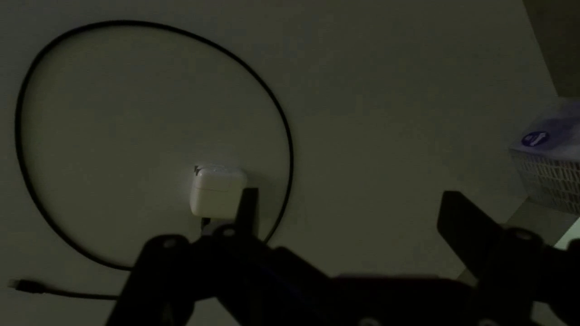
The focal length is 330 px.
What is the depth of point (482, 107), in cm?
42.4
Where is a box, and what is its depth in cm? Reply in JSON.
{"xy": [551, 159], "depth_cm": 40.4}
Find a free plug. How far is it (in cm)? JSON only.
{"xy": [29, 286], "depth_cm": 27.9}
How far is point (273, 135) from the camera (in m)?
0.329
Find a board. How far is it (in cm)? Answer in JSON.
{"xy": [371, 113], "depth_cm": 36.6}
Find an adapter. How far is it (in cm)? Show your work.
Pixel: (218, 193)
Opposite edges: (214, 218), (222, 166)
Size in the image = sqrt((222 - 214)**2 + (218 - 166)**2) = 53 px
Physical size ~ 4.7 cm
Distance = focal length * physical size / size in the image = 330 * 4.7 / 53 = 29.3 cm
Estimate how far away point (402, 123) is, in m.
0.384
